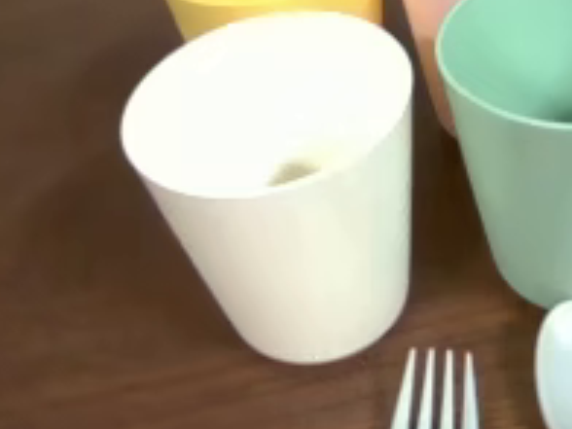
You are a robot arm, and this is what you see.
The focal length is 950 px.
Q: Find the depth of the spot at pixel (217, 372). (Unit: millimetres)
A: About 295 millimetres
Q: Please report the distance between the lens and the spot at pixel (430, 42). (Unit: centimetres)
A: About 31.9 centimetres
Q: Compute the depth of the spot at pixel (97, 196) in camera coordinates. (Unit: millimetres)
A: About 370 millimetres
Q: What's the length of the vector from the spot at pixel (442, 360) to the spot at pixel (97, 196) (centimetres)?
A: About 15.8 centimetres
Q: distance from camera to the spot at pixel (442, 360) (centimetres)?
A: About 27.9 centimetres
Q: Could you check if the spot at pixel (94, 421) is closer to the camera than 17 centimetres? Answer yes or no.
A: No
